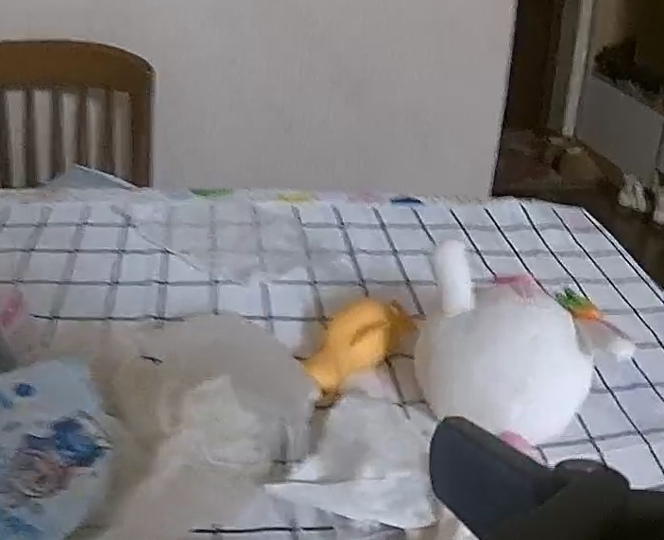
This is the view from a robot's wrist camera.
what is distance of point 551,132 to the camera
(Unit: meters) 3.10 m
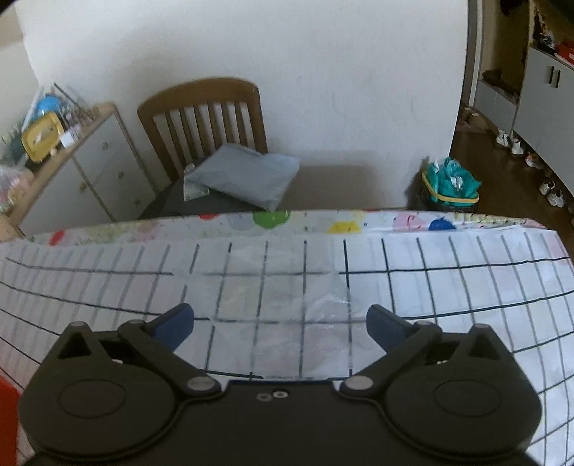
what is distance of point 435,70 to the camera
(Unit: meters) 0.66 m
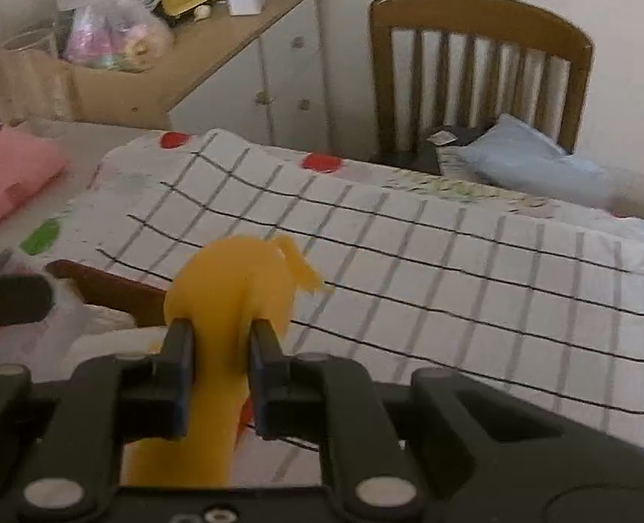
what is distance of point 589,139 to the camera
(Unit: meters) 1.11 m
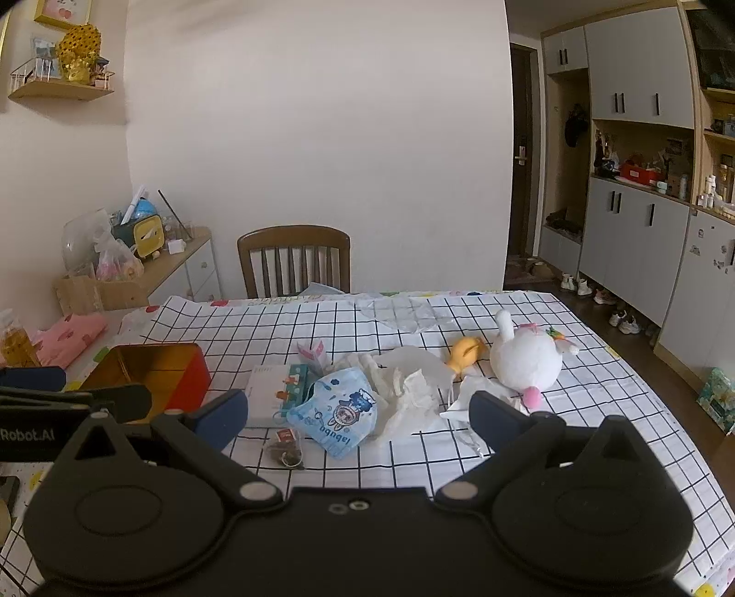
what is distance of point 529,187 to the camera
(Unit: meters) 2.82 m
